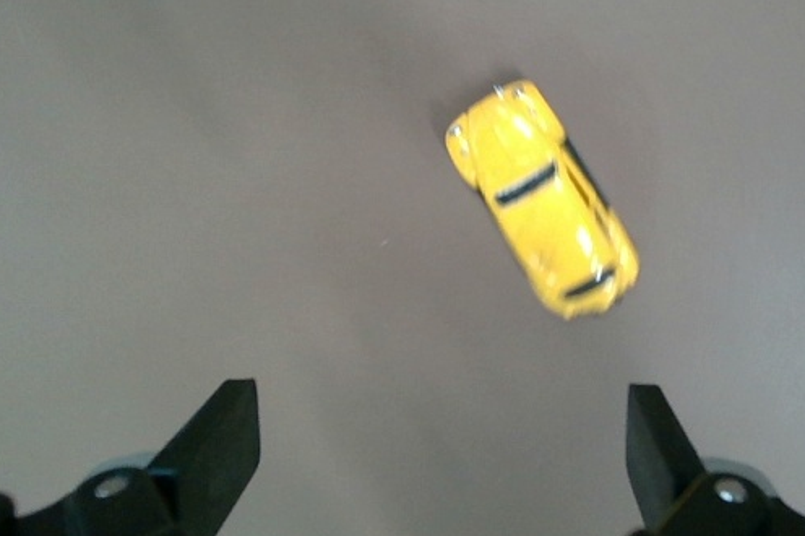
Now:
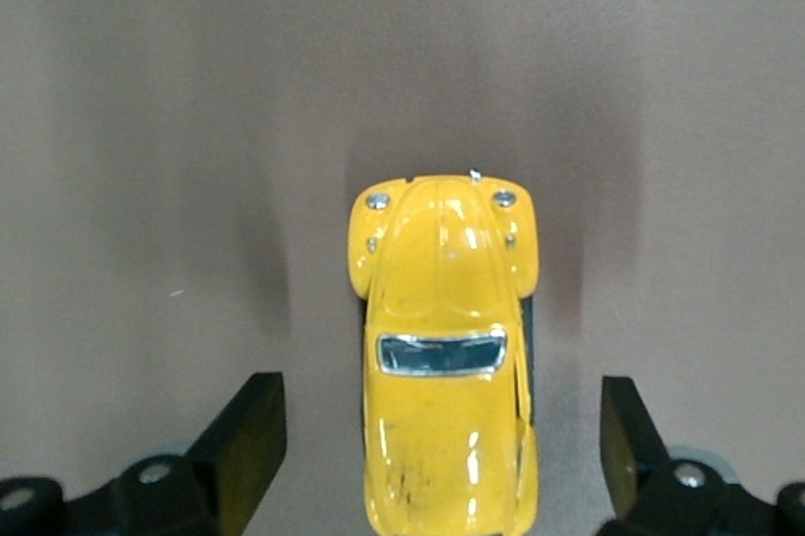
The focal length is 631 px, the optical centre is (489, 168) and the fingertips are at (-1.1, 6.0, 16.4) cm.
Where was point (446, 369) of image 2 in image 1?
[532, 190]
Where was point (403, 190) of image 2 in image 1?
[465, 118]
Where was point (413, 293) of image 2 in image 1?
[497, 165]
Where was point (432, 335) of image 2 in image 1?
[518, 180]
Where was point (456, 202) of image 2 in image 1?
[495, 108]
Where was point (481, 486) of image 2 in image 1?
[585, 242]
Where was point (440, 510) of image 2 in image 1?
[570, 264]
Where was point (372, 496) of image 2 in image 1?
[533, 278]
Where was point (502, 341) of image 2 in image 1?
[554, 162]
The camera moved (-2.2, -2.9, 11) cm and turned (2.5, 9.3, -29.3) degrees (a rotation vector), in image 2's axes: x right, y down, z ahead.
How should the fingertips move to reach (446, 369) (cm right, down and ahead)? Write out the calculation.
In image 1: (532, 190)
Lens distortion: small
With the camera's turn undone = (532, 190) rotated by (-2.5, -9.3, 29.3) degrees = (410, 209)
Shift in y = 209 - 369 = -160 px
Pixels from centre = 209 - 168 = 41 px
Depth = (focal length * move down - pixels from centre * move ahead) / shift = (631 * (-2.9) - 41 * 11) / (-160) = (-1829.9 - 451) / (-160) = -2280.9 / (-160) = 14.3 cm
Right of the camera = (x - centre x) * depth / focal length = (446 - 489) * 14.3 / 631 = -1.0 cm
Down from the camera = (y - centre y) * depth / focal length = (369 - 168) * 14.3 / 631 = 4.6 cm
From the fingertips = (right, down, depth) - fingertips = (-1.0, 4.6, 14.3) - (-1.1, 6.0, 16.4) = (0.1, -1.4, -2.1) cm
Between the fingers? maybe
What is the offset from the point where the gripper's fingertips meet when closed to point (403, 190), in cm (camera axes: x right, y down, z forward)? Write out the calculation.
In image 1: (465, 118)
Lens distortion: small
With the camera's turn undone = (465, 118) rotated by (-2.5, -9.3, 29.3) degrees = (387, 113)
Shift in y = 113 - 190 = -77 px
Pixels from centre = 113 - 168 = -55 px
Depth = (focal length * move down - pixels from centre * move ahead) / shift = (631 * (-2.9) - (-55) * 11) / (-77) = (-1829.9 - (-605)) / (-77) = -1224.9 / (-77) = 15.9 cm
Right of the camera = (x - centre x) * depth / focal length = (403 - 489) * 15.9 / 631 = -2.2 cm
Down from the camera = (y - centre y) * depth / focal length = (190 - 168) * 15.9 / 631 = 0.6 cm
From the fingertips = (right, down, depth) - fingertips = (-2.2, 0.6, 15.9) - (-1.1, 6.0, 16.4) = (-1.1, -5.4, -0.5) cm
Between the fingers? no
